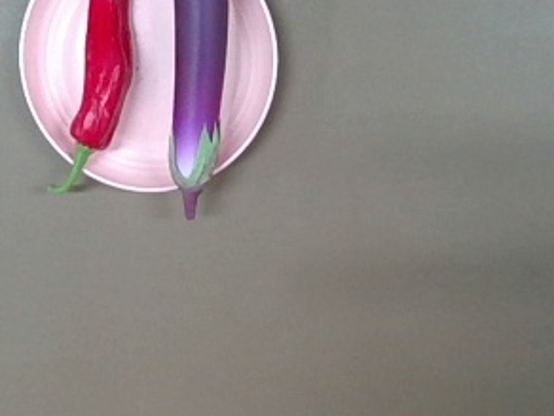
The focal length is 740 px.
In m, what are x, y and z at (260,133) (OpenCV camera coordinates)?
(-0.014, -0.059, 0.605)

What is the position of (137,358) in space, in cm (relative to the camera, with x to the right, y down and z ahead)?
(-12.4, 13.3, 63.7)

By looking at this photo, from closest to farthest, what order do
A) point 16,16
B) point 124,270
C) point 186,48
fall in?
point 186,48, point 16,16, point 124,270

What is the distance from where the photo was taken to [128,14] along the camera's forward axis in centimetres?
56.5

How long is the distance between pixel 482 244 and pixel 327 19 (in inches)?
8.84

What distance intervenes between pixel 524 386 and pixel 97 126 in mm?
429

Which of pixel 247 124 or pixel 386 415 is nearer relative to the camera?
pixel 247 124

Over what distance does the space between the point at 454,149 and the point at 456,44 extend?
0.267 feet

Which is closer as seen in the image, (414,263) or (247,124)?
(247,124)

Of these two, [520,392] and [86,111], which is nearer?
[86,111]

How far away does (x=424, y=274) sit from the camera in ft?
2.077

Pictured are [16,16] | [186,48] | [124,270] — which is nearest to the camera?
[186,48]

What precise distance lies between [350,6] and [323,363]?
298 millimetres

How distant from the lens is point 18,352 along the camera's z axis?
631 millimetres

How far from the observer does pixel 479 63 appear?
0.602m

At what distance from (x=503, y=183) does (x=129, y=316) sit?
33.3cm

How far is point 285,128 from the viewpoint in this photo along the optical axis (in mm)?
605

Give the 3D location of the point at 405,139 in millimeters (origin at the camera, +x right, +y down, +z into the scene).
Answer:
(102, -54, 611)

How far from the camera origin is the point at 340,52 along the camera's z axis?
1.954ft

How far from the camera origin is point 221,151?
23.23 inches

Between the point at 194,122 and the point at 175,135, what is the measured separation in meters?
0.019

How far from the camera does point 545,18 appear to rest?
59.7 centimetres

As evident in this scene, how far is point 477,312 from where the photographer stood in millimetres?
642
